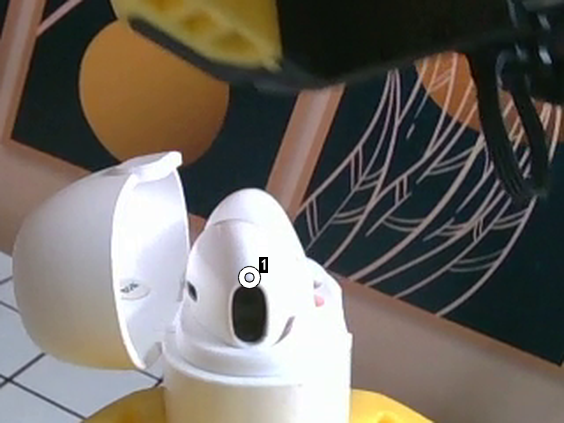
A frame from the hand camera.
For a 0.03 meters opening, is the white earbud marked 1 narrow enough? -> yes
